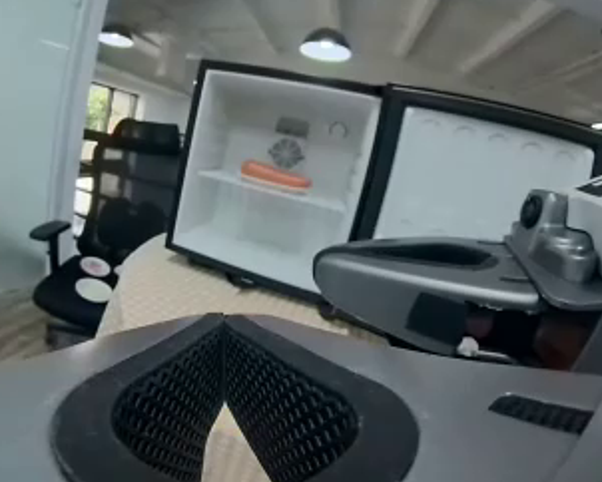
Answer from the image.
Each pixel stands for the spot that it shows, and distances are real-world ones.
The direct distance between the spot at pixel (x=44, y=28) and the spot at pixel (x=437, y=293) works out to 1.81 metres.
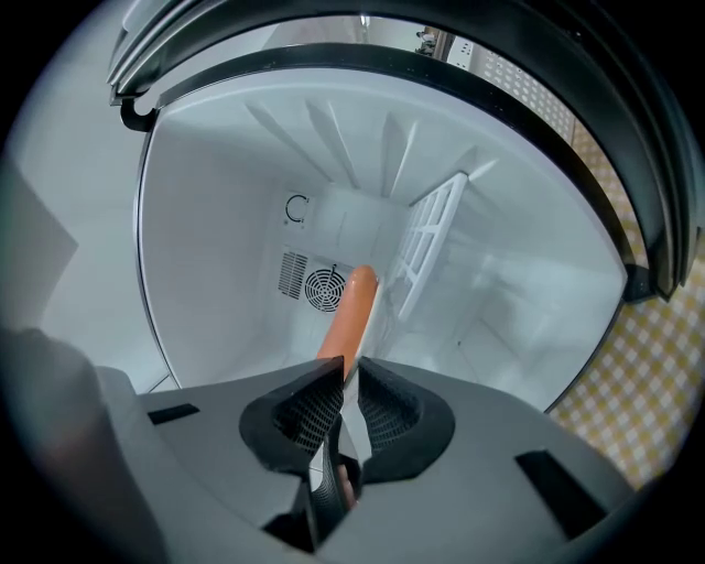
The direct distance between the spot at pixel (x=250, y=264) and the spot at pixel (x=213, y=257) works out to 0.08 metres.
